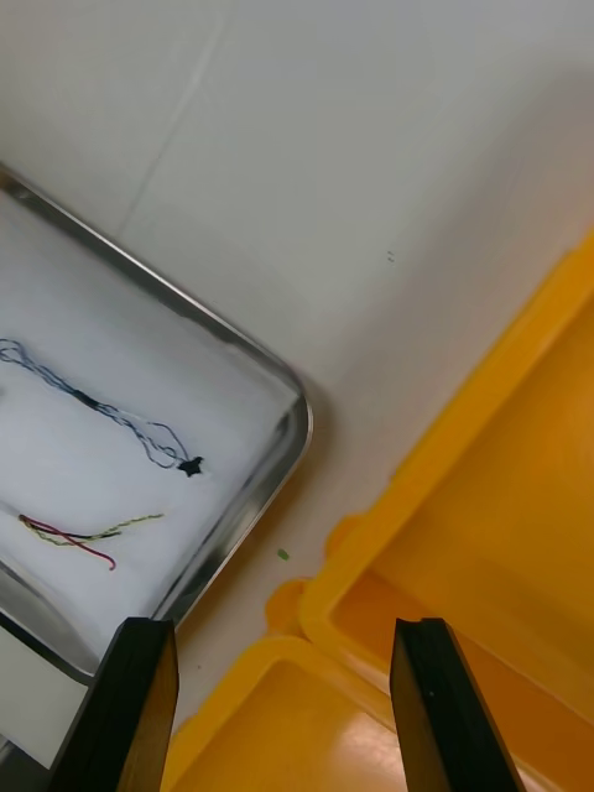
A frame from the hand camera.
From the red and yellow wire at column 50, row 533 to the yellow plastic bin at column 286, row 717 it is 8.0 in.
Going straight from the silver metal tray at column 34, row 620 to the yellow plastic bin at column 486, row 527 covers 11.8 in.
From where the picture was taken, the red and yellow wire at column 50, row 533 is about 13.1 in away.
